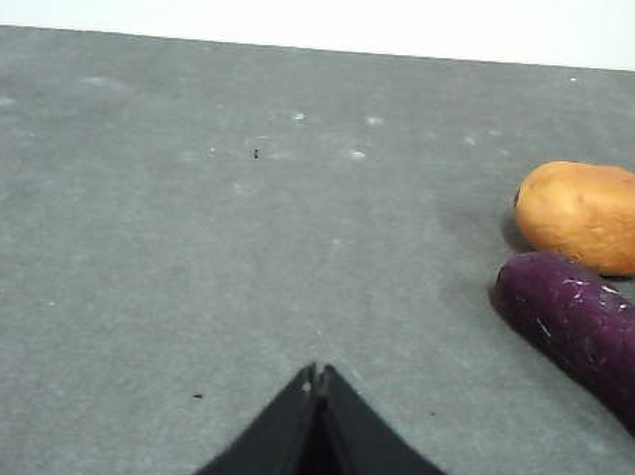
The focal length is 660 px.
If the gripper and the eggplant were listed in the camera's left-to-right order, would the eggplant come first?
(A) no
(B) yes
(A) no
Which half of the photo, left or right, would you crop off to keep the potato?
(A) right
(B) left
(B) left
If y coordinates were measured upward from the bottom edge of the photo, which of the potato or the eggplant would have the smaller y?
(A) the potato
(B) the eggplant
(B) the eggplant
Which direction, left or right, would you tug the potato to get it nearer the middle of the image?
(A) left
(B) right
(A) left
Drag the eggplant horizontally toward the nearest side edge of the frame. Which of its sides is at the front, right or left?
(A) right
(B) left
(A) right
